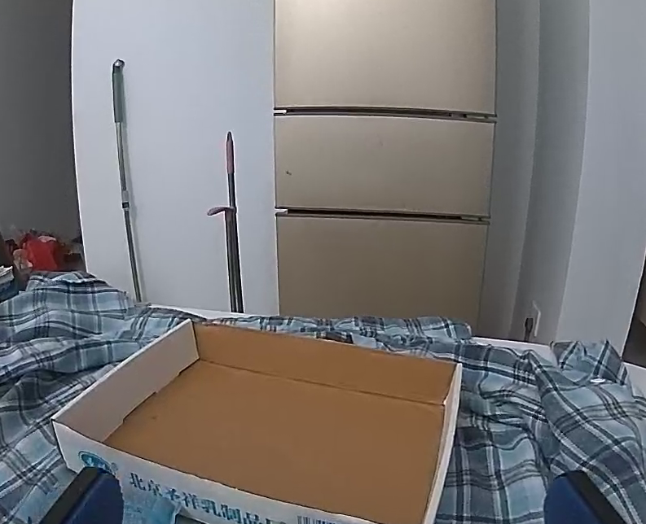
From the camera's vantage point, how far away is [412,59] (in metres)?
1.085

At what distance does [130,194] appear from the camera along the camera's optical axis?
5.944ft

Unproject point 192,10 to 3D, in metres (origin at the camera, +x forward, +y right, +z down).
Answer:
(1.582, -0.457, -0.909)

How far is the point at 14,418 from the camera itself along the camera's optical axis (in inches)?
13.16

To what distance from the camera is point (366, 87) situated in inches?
44.11

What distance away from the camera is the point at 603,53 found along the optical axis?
107.0 cm

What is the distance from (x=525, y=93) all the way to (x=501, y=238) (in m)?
0.528

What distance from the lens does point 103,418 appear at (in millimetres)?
324

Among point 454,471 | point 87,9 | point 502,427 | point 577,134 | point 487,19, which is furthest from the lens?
point 87,9

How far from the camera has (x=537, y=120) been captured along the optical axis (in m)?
1.544

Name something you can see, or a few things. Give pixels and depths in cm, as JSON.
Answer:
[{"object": "box", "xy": [283, 420], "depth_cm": 36.0}]

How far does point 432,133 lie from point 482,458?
0.936 m

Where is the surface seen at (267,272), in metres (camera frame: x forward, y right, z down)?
(1.829, -0.202, 0.039)

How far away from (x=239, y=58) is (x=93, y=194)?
0.779 meters

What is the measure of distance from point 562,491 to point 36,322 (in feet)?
1.685

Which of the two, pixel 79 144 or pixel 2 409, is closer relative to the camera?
pixel 2 409

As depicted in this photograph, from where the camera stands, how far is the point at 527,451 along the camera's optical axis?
30.4cm
